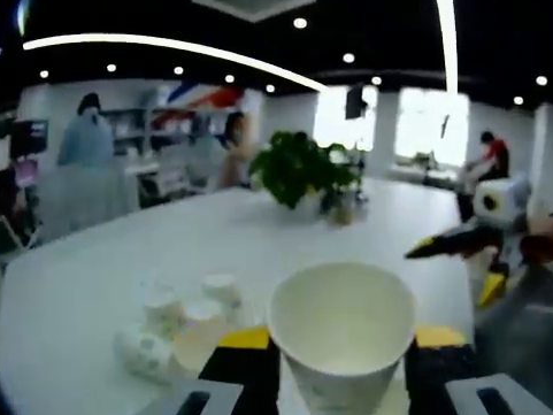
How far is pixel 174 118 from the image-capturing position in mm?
4660

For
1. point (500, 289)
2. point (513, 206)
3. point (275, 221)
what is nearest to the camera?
point (500, 289)

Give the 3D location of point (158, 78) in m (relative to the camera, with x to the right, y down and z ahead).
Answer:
(-2.612, -2.609, 4.146)

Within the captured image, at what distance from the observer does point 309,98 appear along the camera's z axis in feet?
18.82

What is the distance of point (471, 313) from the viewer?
1.044 ft

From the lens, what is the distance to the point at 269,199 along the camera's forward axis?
1.17 metres

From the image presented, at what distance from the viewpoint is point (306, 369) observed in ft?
0.25

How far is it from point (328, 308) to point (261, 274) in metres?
0.42

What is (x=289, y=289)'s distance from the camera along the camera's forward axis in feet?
0.36

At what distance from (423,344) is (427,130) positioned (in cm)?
543.8

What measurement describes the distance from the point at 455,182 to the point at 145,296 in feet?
10.19

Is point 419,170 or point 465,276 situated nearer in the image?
point 465,276

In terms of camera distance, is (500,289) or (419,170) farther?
(419,170)

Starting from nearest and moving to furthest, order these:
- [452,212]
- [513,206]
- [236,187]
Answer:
[513,206]
[452,212]
[236,187]

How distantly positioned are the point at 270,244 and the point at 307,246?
0.331 feet

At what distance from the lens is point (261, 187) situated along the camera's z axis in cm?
134.6

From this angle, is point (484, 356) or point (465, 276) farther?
point (465, 276)

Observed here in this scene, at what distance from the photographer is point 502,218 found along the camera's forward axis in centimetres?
22.3

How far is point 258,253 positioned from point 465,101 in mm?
5389

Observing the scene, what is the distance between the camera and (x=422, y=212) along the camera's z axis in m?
0.98

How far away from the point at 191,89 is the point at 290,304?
5770 millimetres

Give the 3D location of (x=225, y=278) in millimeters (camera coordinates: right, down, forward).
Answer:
(-80, 105, 355)

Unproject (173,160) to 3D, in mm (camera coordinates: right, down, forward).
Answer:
(-1165, -517, 2509)
